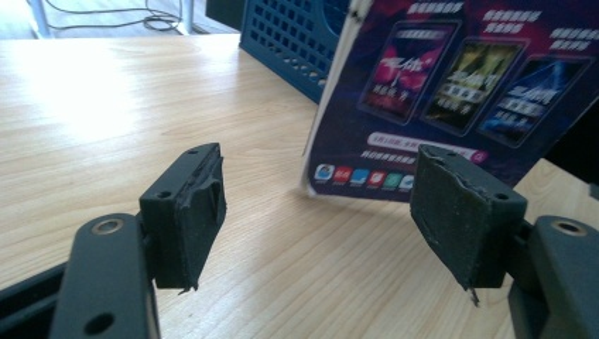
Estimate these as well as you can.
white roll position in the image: not in frame
